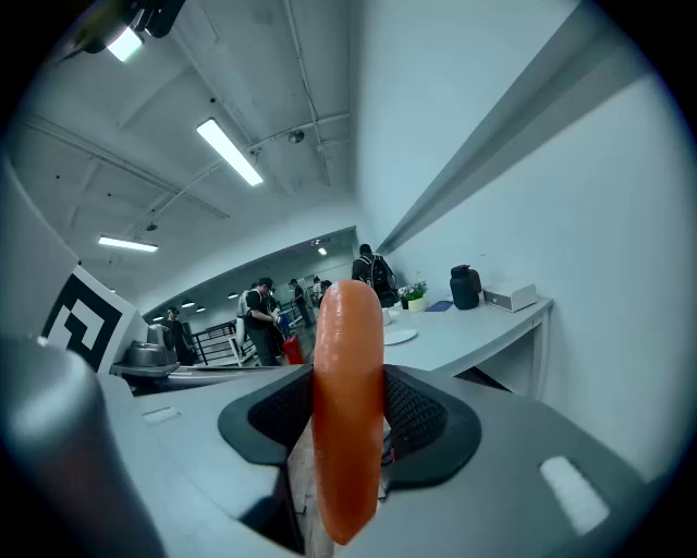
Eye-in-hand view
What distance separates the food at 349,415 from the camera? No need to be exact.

8 cm

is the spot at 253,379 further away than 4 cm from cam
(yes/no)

Yes

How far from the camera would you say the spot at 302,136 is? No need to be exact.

148 cm

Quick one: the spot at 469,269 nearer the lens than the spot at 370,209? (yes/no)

Yes

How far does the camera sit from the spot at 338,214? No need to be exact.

309 cm

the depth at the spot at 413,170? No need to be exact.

95 cm

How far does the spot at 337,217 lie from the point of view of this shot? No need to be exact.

309 cm

